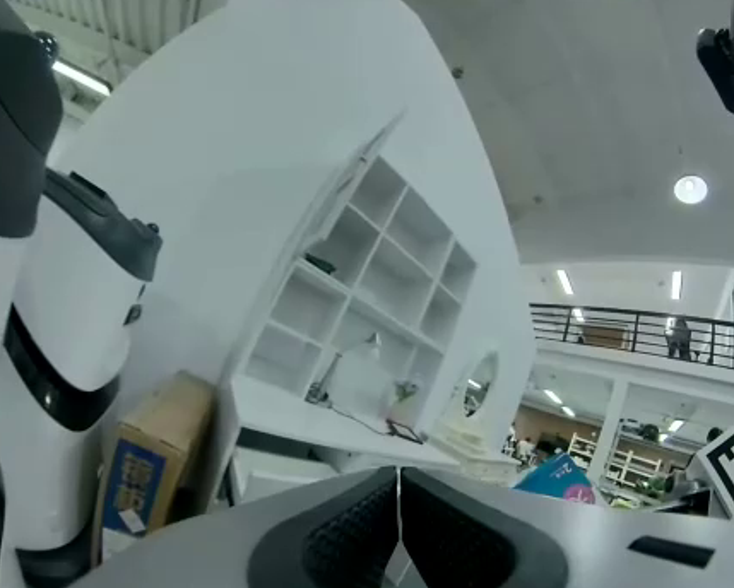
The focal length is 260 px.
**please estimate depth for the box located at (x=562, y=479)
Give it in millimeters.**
It's roughly 158 mm from the lens.

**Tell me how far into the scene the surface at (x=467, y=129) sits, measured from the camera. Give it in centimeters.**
Around 191.5 cm.

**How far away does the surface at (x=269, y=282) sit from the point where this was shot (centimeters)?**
Roughly 109.8 cm.

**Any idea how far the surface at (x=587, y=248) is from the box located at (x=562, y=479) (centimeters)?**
It's about 579.0 cm.

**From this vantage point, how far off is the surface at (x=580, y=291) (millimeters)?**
Its depth is about 4662 mm.

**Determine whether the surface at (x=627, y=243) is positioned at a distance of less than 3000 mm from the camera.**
nope

